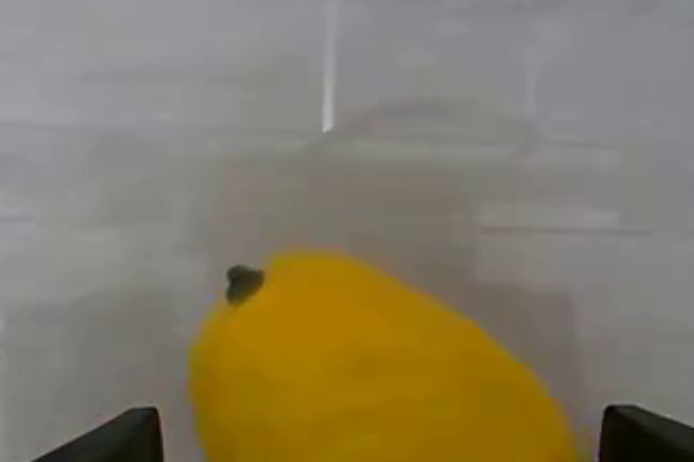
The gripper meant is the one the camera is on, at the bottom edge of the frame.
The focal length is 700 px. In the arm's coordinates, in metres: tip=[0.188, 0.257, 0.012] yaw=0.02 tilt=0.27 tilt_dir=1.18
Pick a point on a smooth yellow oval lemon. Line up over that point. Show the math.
Smooth yellow oval lemon: at (385, 460)
Going straight down, the gripper lands at: (379, 448)
Gap right in the image ≈ -0.002 m
Gap up in the image ≈ 0.003 m
Image right, in the arm's axes = (cos(yaw), sin(yaw)) = (cos(0.02), sin(0.02)) = (1.000, 0.020)
Image up, in the arm's axes = (-sin(yaw), cos(yaw)) = (-0.020, 1.000)
Move = gap right · image right + gap up · image up = -0.002 · (1.000, 0.020) + 0.003 · (-0.020, 1.000) = (-0.002, 0.003) m
Goal = tip + move = (0.188, 0.257) + (-0.002, 0.003) = (0.186, 0.260) m
Length of the move = √((-0.002)² + 0.003²) = 0.004 m
Lined up to begin with (within 0.02 m)? 0.004 < 0.02, so yes
